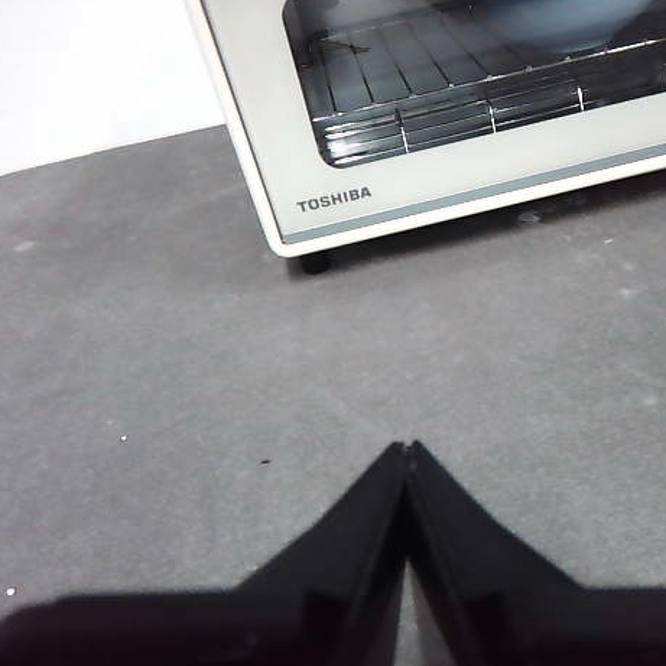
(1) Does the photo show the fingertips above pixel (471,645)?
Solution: yes
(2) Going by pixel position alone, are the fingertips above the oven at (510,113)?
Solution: no
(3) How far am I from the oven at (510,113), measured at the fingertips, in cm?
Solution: 26.9
